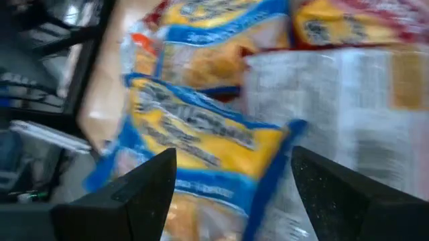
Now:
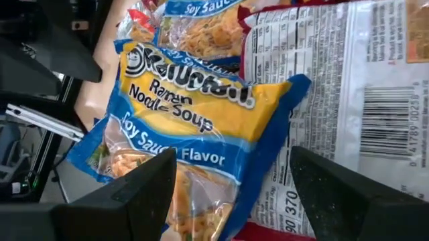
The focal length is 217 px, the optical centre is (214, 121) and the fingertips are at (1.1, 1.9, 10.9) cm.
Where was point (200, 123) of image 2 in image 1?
[208, 160]
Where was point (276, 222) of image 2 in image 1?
out of view
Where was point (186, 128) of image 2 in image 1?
[196, 162]
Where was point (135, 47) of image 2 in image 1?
[145, 86]
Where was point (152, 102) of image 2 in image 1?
[163, 138]
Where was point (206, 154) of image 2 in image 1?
[215, 188]
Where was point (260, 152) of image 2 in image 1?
[265, 186]
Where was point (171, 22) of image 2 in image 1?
[173, 49]
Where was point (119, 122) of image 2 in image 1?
[134, 154]
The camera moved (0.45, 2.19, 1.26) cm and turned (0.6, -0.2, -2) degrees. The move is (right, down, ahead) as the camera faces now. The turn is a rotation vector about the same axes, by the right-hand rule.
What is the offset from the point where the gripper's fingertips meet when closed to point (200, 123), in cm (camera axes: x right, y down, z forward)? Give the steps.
Match in image 1: (208, 160)
Lens distortion: small
With the camera's turn undone = (208, 160) rotated by (-0.6, 0.2, 2) degrees = (207, 162)
Shift in y = 162 - 123 = 39 px
Pixels from centre = 162 - 121 = 41 px
Depth = (focal length * move down - pixels from centre * move ahead) / shift = (217 * 2.19 - 41 * 1.26) / 39 = (475.23 - 51.66) / 39 = 423.57 / 39 = 10.9 cm
Right of the camera = (x - centre x) * depth / focal length = (200 - 214) * 10.9 / 217 = -0.7 cm
Down from the camera = (y - centre y) * depth / focal length = (123 - 121) * 10.9 / 217 = 0.1 cm
Offset = (right, down, depth) - fingertips = (-0.7, 0.1, 10.9) - (1.1, 1.9, 10.9) = (-1.8, -1.8, 0.0) cm
Would the fingertips close on that exact spot? maybe
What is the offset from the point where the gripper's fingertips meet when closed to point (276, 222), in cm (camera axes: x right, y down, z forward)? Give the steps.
Match in image 1: out of view, so can't triangulate
Depth: about 10.9 cm
Right of the camera = (x - centre x) * depth / focal length = (276 - 214) * 10.9 / 217 = 3.1 cm
Down from the camera = (y - centre y) * depth / focal length = (222 - 121) * 10.9 / 217 = 5.1 cm
Offset = (right, down, depth) - fingertips = (3.1, 5.1, 10.9) - (1.1, 1.9, 10.9) = (2.0, 3.2, 0.0) cm
Would the fingertips close on that exact spot? no
